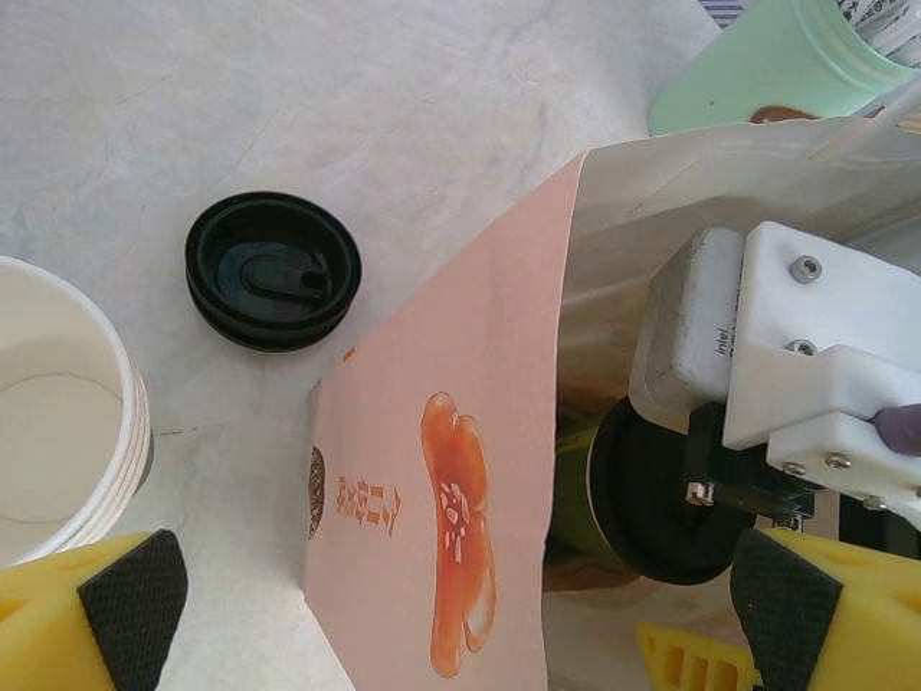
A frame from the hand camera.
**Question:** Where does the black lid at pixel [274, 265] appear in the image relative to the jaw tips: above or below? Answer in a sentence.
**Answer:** The black lid at pixel [274, 265] appears above the jaw tips in the image.

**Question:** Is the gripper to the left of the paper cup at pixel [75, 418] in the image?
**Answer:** no

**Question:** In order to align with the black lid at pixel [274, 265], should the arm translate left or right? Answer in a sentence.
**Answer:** The black lid at pixel [274, 265] lies to the gripper's left.

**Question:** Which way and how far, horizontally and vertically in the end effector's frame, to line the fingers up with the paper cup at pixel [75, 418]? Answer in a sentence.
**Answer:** The in-plane displacement from the gripper axis to the paper cup at pixel [75, 418] amounts to 0.16 m to the left and 0.06 m down.

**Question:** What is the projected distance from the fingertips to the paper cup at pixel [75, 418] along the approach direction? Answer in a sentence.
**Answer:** The along-axis distance from the fingertips to the paper cup at pixel [75, 418] works out to 0.13 m.

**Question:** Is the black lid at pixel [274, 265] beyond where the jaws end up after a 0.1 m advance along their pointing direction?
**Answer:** yes

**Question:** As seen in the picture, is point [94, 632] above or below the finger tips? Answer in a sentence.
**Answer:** Point [94, 632] appears below the finger tips in the picture.

